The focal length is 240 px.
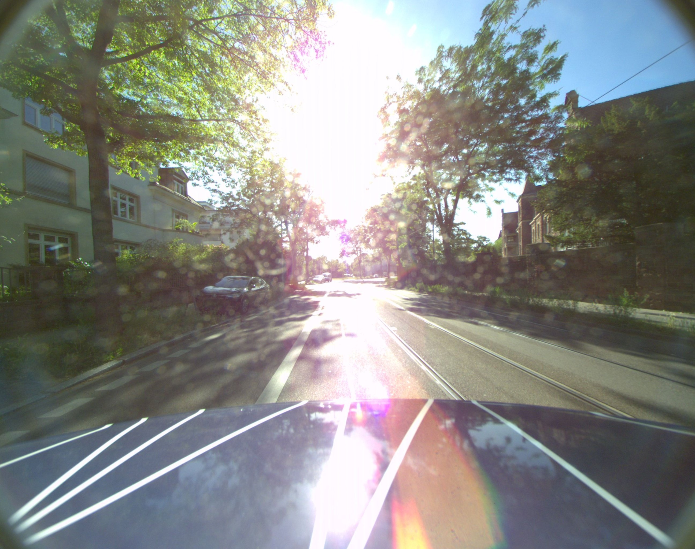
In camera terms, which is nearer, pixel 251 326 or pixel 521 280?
pixel 251 326

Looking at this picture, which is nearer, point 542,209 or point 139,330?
point 139,330

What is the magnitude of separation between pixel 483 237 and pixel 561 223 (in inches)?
2542

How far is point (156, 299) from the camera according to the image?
36.2 ft

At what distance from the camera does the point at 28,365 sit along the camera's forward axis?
4.08m

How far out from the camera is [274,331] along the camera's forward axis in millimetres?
7537

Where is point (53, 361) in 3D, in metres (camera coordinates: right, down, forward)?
(-5.00, 1.42, 4.13)

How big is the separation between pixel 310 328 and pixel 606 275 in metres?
11.4

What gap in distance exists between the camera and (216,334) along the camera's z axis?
7.44m

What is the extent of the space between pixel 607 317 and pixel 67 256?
71.7 ft

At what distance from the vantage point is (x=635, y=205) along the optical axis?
13.4m

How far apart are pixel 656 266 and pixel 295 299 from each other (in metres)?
16.9

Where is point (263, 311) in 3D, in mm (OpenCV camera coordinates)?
(-4161, 1689, 11919)

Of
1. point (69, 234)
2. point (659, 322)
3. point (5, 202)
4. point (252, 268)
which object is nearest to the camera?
point (659, 322)

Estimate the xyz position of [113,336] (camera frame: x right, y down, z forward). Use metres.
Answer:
(-5.16, 1.29, 5.35)

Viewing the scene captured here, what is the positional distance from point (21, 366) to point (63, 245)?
12271mm

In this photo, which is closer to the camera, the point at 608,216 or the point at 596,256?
the point at 596,256

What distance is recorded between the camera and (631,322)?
20.7ft

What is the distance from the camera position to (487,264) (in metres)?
17.0

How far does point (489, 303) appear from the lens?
11.5 metres

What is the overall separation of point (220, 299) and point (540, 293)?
15075 millimetres

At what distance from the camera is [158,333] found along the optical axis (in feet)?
20.4

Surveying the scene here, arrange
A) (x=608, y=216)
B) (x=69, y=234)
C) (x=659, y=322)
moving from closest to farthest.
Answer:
(x=659, y=322) → (x=69, y=234) → (x=608, y=216)
